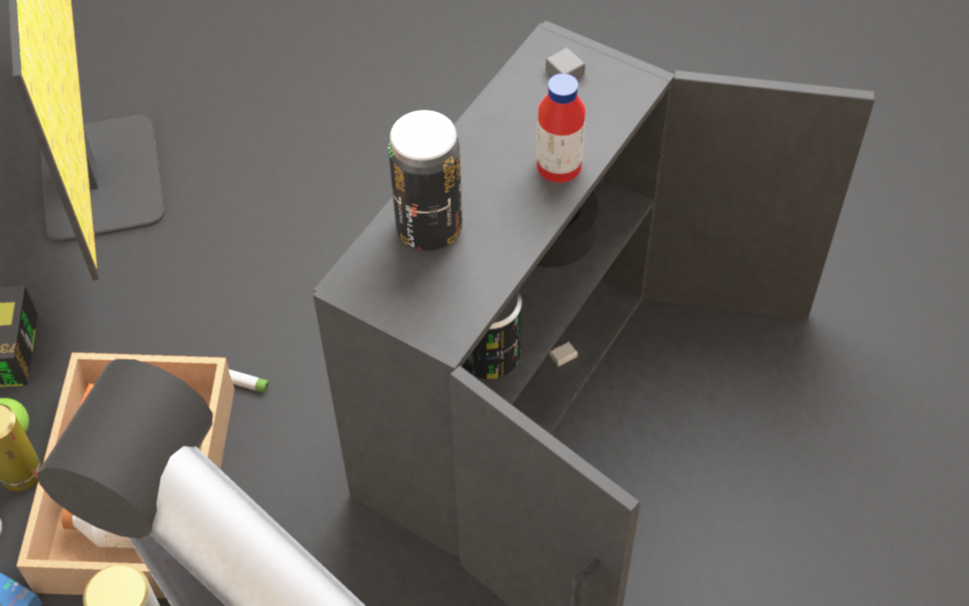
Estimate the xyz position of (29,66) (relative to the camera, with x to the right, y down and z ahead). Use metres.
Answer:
(-0.513, -0.266, 1.598)

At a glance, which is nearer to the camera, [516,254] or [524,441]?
[524,441]

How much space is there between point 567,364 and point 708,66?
616 mm

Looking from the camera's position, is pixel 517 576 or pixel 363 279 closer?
pixel 363 279

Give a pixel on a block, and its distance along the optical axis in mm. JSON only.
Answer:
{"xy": [563, 354], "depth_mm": 1887}

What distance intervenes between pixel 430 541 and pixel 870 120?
961 mm

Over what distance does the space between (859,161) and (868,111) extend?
0.517 metres

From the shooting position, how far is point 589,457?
5.980 feet

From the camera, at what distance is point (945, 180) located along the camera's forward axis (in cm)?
208.8

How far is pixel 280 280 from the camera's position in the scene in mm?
1994

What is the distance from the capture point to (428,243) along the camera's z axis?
1457 millimetres

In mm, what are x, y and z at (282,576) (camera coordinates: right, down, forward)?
(-166, 224, 1164)

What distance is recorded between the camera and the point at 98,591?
1603mm

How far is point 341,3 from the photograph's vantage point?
232.3 centimetres

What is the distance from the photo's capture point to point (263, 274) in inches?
78.75

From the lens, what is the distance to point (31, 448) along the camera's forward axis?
1.773m

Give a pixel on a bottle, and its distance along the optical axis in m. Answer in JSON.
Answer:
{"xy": [560, 130], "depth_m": 1.460}

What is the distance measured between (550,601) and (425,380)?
12.80 inches

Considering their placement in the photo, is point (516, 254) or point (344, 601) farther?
point (516, 254)
